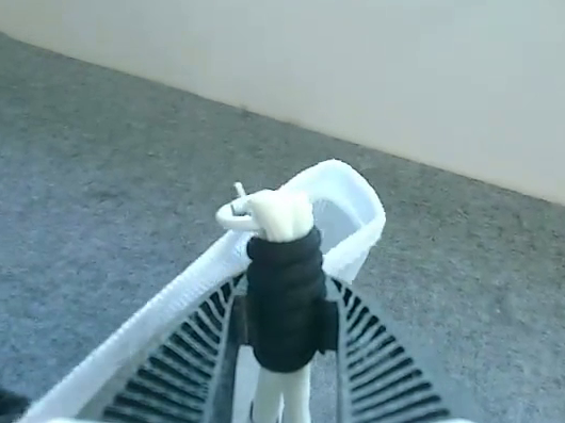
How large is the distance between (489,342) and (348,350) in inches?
10.10

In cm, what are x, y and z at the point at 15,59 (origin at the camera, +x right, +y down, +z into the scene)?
(-26.4, -15.2, 49.2)

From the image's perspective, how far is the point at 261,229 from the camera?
11.6 centimetres

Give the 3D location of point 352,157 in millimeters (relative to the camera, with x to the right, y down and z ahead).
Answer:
(63, -49, 428)

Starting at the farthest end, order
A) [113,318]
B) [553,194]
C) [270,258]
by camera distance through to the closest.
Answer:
[553,194] > [113,318] > [270,258]

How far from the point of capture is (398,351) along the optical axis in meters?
0.096

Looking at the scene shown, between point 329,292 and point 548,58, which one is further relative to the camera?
point 548,58

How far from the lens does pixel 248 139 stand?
0.437 meters

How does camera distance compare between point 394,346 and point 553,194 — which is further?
point 553,194

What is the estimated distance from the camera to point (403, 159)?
0.431 m

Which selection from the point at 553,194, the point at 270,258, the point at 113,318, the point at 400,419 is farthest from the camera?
the point at 553,194

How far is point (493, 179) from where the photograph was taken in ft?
1.604

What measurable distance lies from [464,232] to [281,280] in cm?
30.2

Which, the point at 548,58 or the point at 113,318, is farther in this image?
the point at 548,58

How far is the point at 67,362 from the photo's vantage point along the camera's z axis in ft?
0.966

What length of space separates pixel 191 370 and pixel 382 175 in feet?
1.127

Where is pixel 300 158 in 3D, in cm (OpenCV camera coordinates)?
(1.6, -4.7, 42.3)

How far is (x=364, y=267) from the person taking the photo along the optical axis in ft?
1.146

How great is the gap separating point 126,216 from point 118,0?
348mm

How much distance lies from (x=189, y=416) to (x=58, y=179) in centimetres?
34.8

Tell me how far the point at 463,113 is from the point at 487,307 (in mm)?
222

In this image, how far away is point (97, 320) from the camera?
313 millimetres

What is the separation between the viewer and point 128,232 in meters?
0.358
